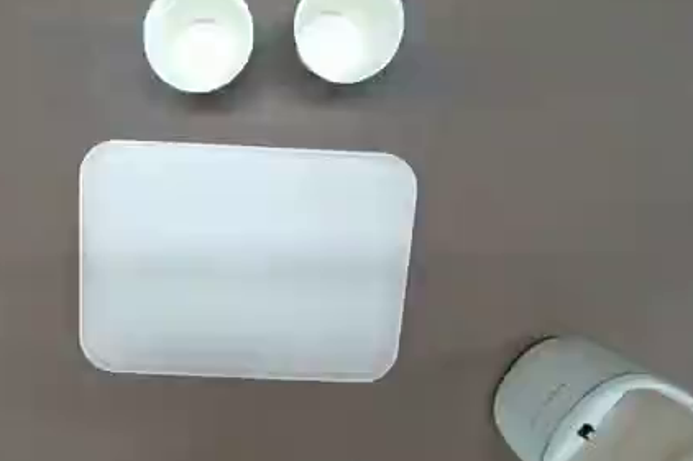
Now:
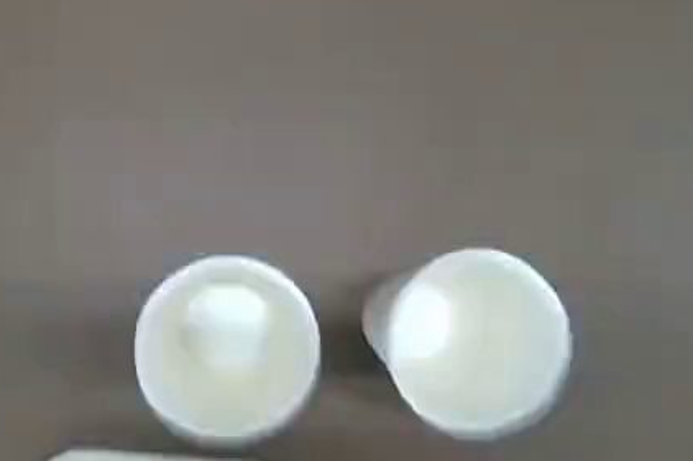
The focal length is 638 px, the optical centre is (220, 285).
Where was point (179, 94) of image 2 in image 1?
out of view
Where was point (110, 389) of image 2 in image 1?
[130, 99]
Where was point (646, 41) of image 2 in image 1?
out of view
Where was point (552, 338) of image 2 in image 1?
[394, 21]
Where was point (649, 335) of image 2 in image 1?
[493, 49]
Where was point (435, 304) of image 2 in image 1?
[345, 29]
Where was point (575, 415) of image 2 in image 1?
[441, 107]
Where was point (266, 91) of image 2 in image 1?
out of view
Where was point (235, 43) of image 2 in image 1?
out of view
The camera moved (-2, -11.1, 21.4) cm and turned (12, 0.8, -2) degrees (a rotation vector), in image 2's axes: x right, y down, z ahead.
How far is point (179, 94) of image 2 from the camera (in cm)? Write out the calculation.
In image 1: out of view, so can't triangulate
Depth ≈ 37.8 cm
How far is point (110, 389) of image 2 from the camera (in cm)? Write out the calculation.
In image 1: (130, 99)
Lens distortion: small
Corrected for the turn = (130, 99) rotated by (-12, -0.8, 2) degrees = (128, 234)
Shift in y = 234 - 389 = -155 px
Pixels from centre = 234 - 285 = -51 px
Depth = (focal length * move down - pixels from centre * move ahead) / shift = (638 * (-11.1) - (-51) * 21.4) / (-155) = (-7081.8 - (-1091.4)) / (-155) = -5990.4 / (-155) = 38.6 cm
